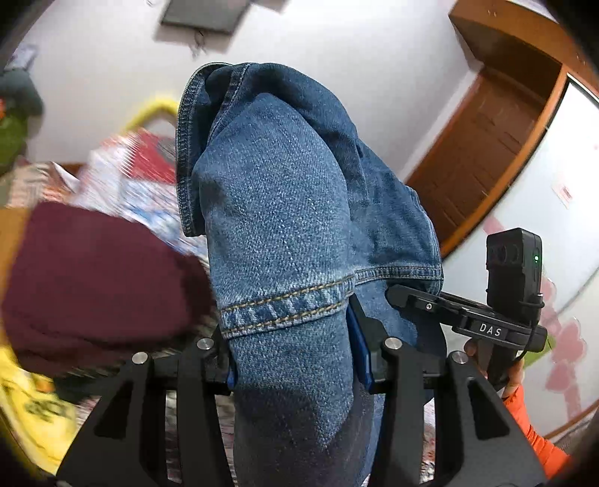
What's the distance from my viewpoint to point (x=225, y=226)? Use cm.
~8.7 cm.
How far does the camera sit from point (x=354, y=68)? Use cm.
~106.5 cm.
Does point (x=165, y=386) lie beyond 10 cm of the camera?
No.
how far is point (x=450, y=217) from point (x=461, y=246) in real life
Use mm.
~695 mm.
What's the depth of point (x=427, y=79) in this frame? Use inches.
~47.8 in.
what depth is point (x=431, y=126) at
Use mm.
~1634 mm.
